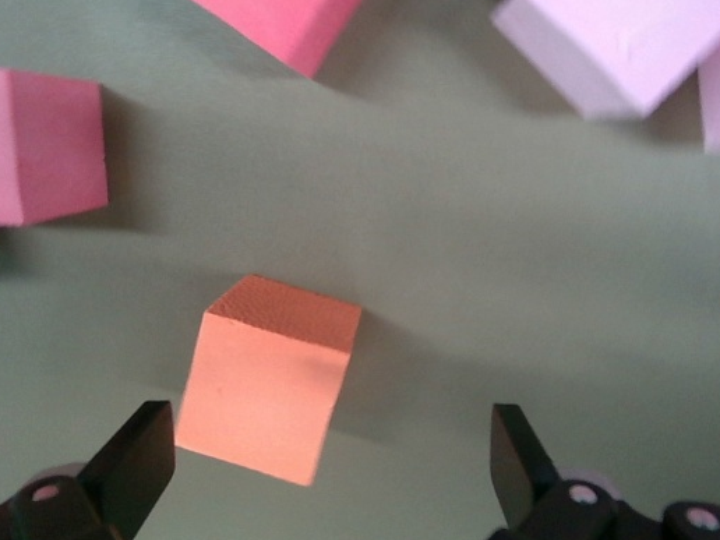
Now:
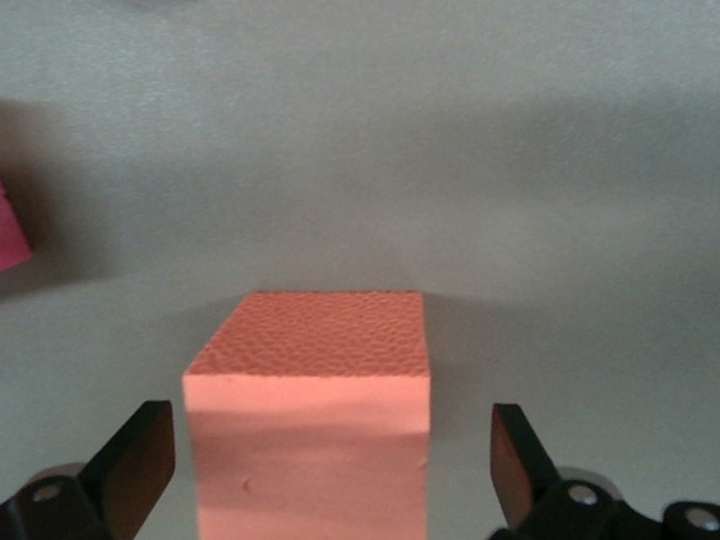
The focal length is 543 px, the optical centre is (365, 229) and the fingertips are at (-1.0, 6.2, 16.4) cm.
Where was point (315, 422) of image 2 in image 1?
[275, 363]
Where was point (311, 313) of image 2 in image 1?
[287, 298]
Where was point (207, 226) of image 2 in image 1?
[234, 221]
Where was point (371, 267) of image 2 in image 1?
[334, 281]
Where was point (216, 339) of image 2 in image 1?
[225, 297]
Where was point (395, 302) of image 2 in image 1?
[343, 308]
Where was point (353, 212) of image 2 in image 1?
[333, 242]
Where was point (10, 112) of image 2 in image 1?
[127, 107]
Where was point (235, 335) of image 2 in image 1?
[237, 298]
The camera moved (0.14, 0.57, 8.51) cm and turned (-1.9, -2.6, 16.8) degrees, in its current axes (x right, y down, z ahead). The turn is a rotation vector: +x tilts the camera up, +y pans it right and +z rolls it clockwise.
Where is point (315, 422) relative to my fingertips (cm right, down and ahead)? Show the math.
In image 1: (275, 363)
Lens distortion: small
Without the rotation = (275, 363) rotated by (1.9, 2.6, -16.8) degrees = (340, 360)
Disparity in y = 360 − 422 = -62 px
Pixels from centre = 360 − 229 = 131 px
Depth = (focal length × move down − pixels from centre × move ahead) / disparity = (543 × 0.57 − 131 × 8.51) / (-62) = (309.51 − 1114.81) / (-62) = -805.3 / (-62) = 13.0 cm
Right of the camera = (x − centre x) × depth / focal length = (315 − 365) × 13.0 / 543 = -1.2 cm
Down from the camera = (y − centre y) × depth / focal length = (422 − 229) × 13.0 / 543 = 4.6 cm
From the fingertips = (right, down, depth) − fingertips = (-1.2, 4.6, 13.0) − (-1.0, 6.2, 16.4) = (-0.2, -1.6, -3.4) cm
Between the fingers? no
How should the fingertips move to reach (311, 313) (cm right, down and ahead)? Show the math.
In image 1: (287, 298)
Lens distortion: small
Without the rotation = (287, 298) rotated by (1.9, 2.6, -16.8) degrees = (332, 296)
Disparity in x = 332 − 311 = 21 px
Pixels from centre = 332 − 365 = -33 px
Depth = (focal length × move right − pixels from centre × move ahead) / disparity = (543 × 0.14 − (-33) × 8.51) / 21 = (76.02 − (-280.83)) / 21 = 356.85 / 21 = 17.0 cm
Right of the camera = (x − centre x) × depth / focal length = (311 − 365) × 17.0 / 543 = -1.7 cm
Down from the camera = (y − centre y) × depth / focal length = (313 − 229) × 17.0 / 543 = 2.6 cm
From the fingertips = (right, down, depth) − fingertips = (-1.7, 2.6, 17.0) − (-1.0, 6.2, 16.4) = (-0.7, -3.6, 0.6) cm
Between the fingers? no
